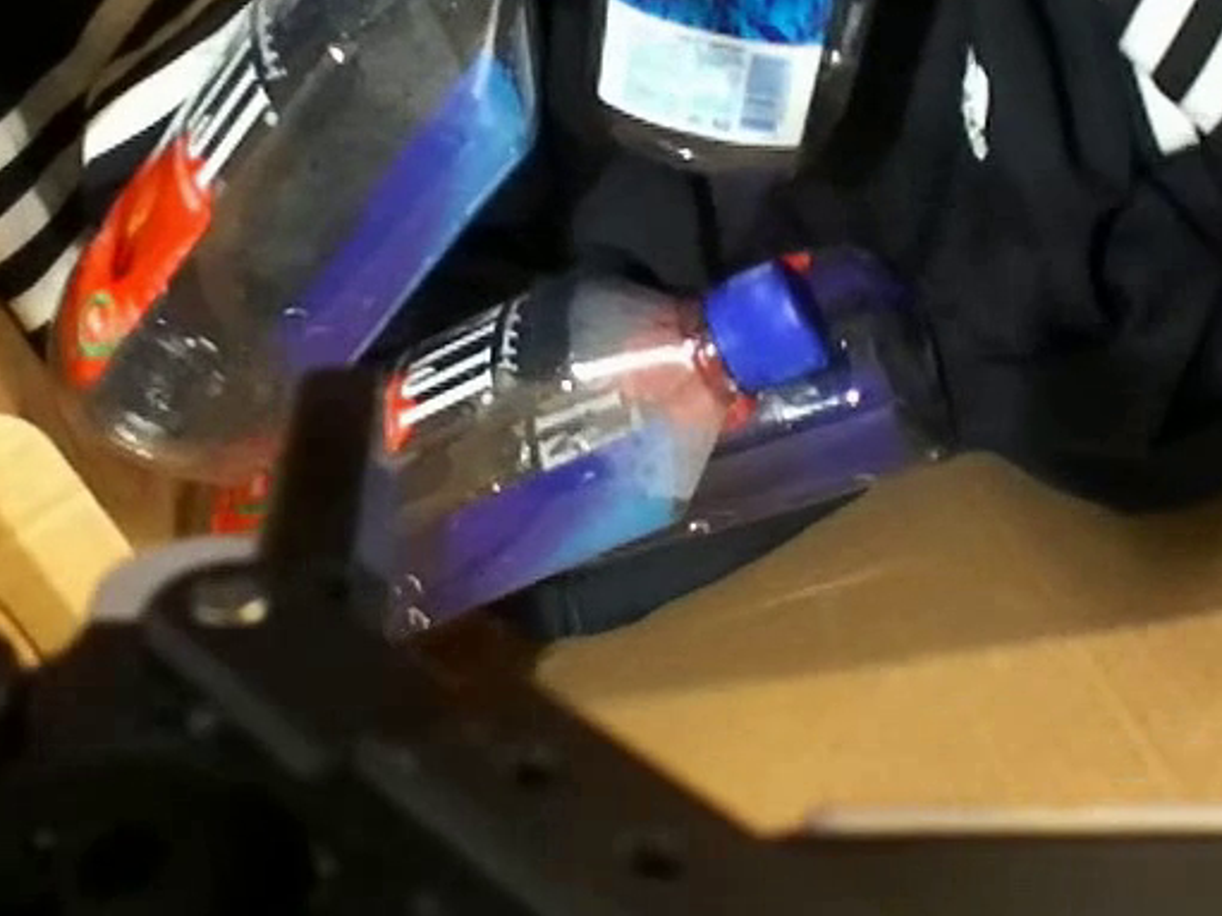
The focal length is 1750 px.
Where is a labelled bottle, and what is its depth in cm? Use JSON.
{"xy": [625, 417], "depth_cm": 44.6}
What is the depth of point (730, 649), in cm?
55.7
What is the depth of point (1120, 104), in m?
0.421
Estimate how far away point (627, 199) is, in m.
0.464
